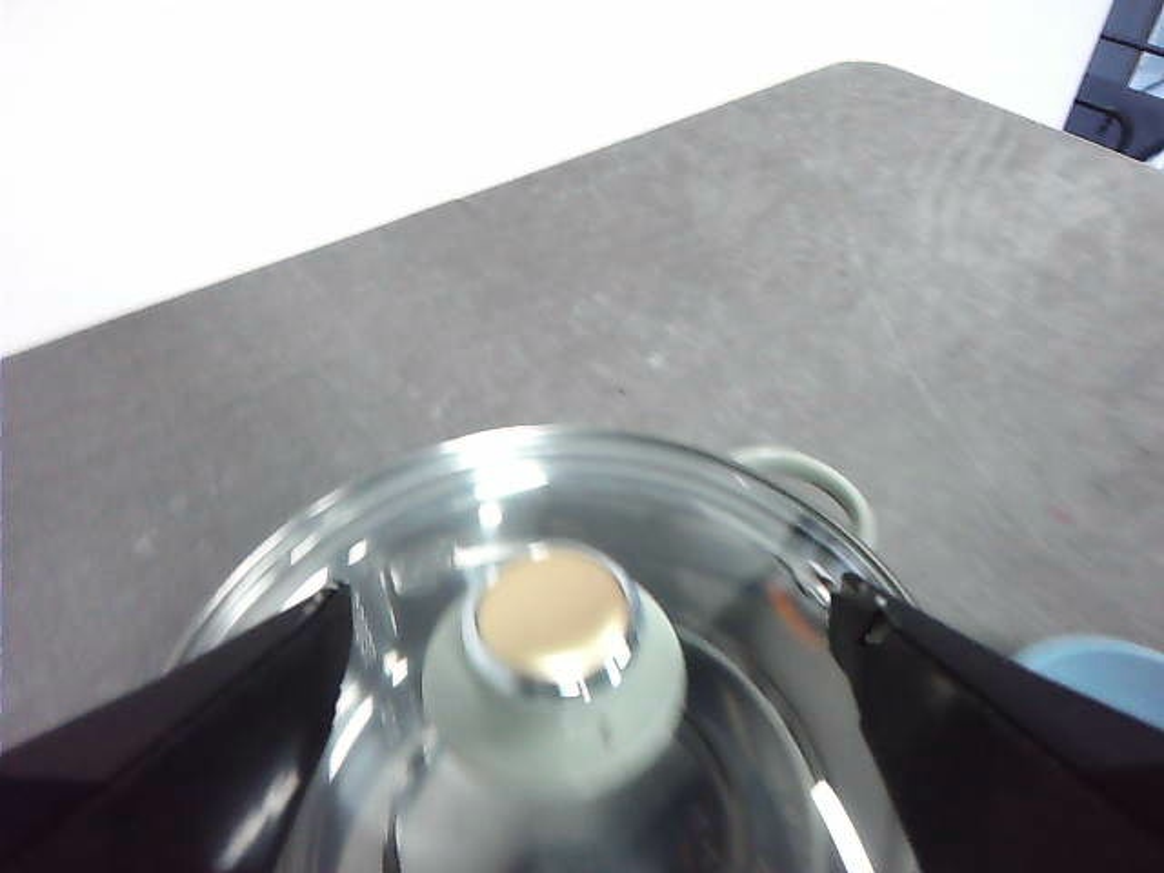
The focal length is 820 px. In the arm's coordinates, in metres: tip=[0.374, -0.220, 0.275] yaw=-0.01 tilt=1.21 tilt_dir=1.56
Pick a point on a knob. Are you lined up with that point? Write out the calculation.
Knob: pixel (555, 664)
Spot straight below the gripper: below the image
Offset right in the image ≈ -0.010 m
Offset up in the image ≈ 0.031 m
Image right, in the arm's axes = (cos(yaw), sin(yaw)) = (cos(-0.01), sin(-0.01)) = (1.000, -0.010)
Image up, in the arm's axes = (-sin(yaw), cos(yaw)) = (0.010, 1.000)
Move = offset right * image right + offset up * image up = -0.010 * (1.000, -0.010) + 0.031 * (0.010, 1.000) = (-0.010, 0.031) m
Goal = tip + move = (0.374, -0.220) + (-0.010, 0.031) = (0.364, -0.189) m
Length of the move = sqrt((-0.010)^2 + 0.031^2) = 0.033 m
Lined up (within 0.02 m)? 0.033 >= 0.02, so no
